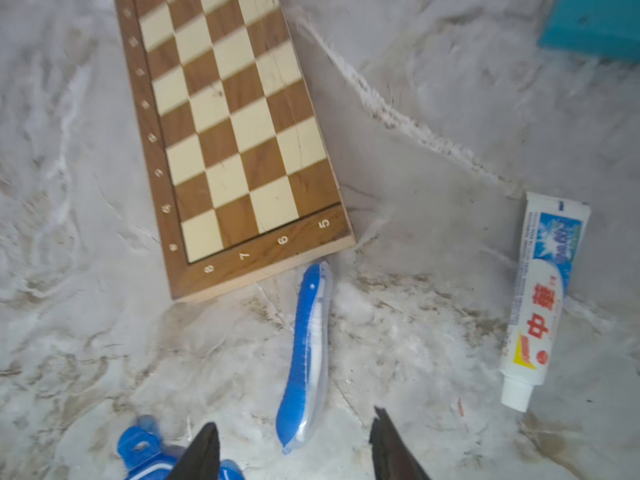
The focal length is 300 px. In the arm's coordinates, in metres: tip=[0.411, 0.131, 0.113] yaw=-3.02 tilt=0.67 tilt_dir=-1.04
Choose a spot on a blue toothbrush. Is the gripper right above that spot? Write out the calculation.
Blue toothbrush: at (305, 354)
Where the gripper would land: (346, 378)
Gap right in the image ~ -0.022 m
Gap up in the image ~ 0.014 m
Image right, in the arm's axes = (cos(yaw), sin(yaw)) = (cos(-3.02), sin(-3.02)) = (-0.993, -0.121)
Image up, in the arm's axes = (-sin(yaw), cos(yaw)) = (0.121, -0.993)
Move = gap right * image right + gap up * image up = -0.022 * (-0.993, -0.121) + 0.014 * (0.121, -0.993) = (0.024, -0.011) m
New position = tip + move = (0.411, 0.131) + (0.024, -0.011) = (0.435, 0.120) m
Distance to move = sqrt(0.024**2 + (-0.011)**2) = 0.026 m
Lined up (within 0.02 m)? 0.026 >= 0.02, so no
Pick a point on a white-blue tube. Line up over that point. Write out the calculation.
White-blue tube: at (542, 298)
Where the gripper would land: (346, 378)
Gap right in the image ~ 0.099 m
Gap up in the image ~ 0.043 m
Image right, in the arm's axes = (cos(yaw), sin(yaw)) = (cos(-3.02), sin(-3.02)) = (-0.993, -0.121)
Image up, in the arm's axes = (-sin(yaw), cos(yaw)) = (0.121, -0.993)
Move = gap right * image right + gap up * image up = 0.099 * (-0.993, -0.121) + 0.043 * (0.121, -0.993) = (-0.093, -0.055) m
New position = tip + move = (0.411, 0.131) + (-0.093, -0.055) = (0.318, 0.076) m
Distance to move = sqrt((-0.093)**2 + (-0.055)**2) = 0.108 m
Lined up before the move (within 0.02 m)? 0.108 >= 0.02, so no
